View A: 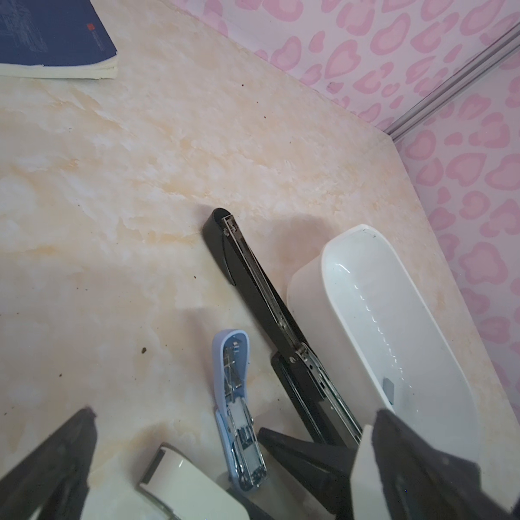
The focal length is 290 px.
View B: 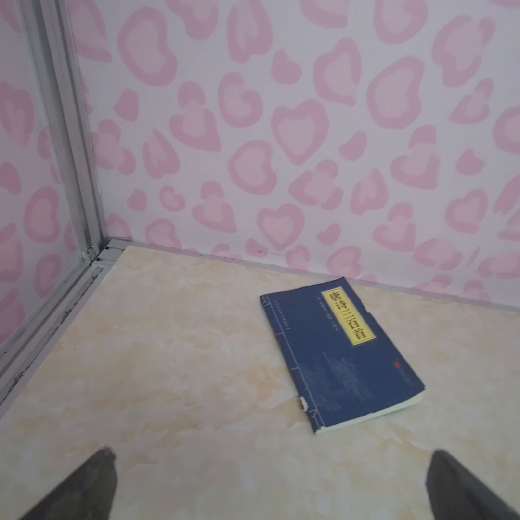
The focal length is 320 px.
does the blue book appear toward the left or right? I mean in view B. Right.
